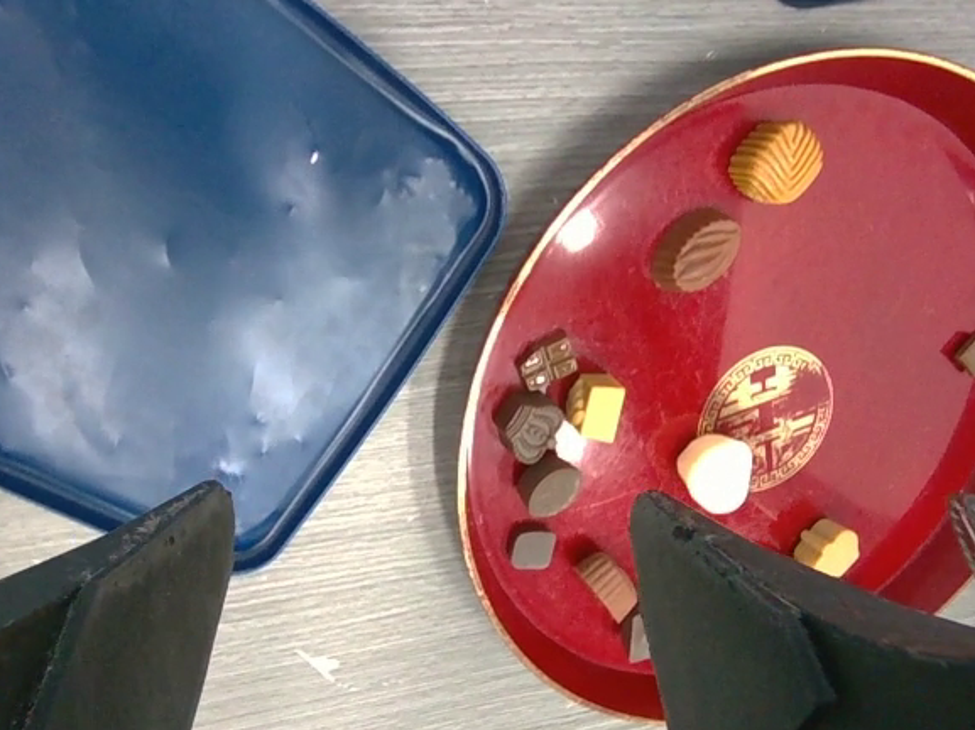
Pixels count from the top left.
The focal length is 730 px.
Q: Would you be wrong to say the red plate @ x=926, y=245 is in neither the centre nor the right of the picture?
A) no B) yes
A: B
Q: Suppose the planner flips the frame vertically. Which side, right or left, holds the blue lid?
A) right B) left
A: B
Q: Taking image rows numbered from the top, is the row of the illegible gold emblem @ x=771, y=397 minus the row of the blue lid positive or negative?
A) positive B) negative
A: A
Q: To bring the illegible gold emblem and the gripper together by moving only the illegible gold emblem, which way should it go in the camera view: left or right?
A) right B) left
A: B
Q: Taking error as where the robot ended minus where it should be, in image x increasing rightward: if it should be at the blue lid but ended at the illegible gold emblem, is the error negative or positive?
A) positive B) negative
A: A
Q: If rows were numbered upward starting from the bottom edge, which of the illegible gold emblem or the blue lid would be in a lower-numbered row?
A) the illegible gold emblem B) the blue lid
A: A
